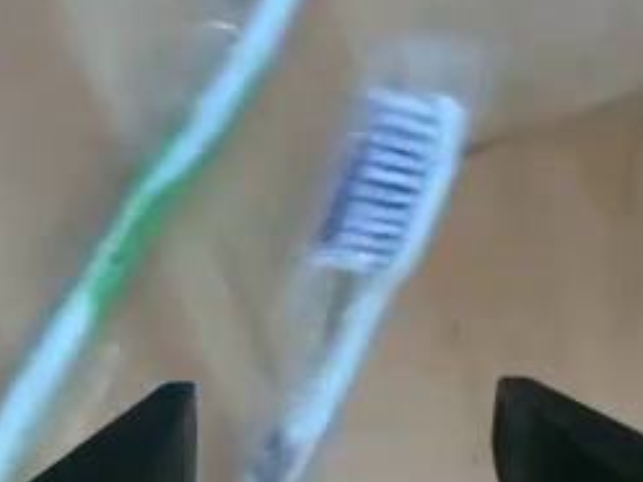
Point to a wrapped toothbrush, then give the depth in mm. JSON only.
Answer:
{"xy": [325, 314], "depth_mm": 151}

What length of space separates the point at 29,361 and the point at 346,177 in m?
0.076

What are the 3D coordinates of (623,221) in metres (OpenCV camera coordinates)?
(0.047, -0.003, 0.135)

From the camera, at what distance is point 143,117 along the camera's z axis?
152 millimetres

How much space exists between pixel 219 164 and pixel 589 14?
6.5cm

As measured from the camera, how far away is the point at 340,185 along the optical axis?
0.145 meters

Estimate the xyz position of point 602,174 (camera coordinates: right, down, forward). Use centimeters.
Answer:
(4.4, -1.0, 13.4)

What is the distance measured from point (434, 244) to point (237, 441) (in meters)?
0.055

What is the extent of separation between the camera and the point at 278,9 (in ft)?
0.465

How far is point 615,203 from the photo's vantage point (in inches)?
5.29

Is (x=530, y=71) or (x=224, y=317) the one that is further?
(x=224, y=317)

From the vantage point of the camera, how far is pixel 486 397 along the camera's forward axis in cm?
14.7

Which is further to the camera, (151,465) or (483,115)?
(483,115)

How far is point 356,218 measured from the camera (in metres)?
0.145

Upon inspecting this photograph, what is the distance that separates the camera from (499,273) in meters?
0.142

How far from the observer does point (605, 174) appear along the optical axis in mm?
134

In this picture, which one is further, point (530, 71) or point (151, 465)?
point (530, 71)
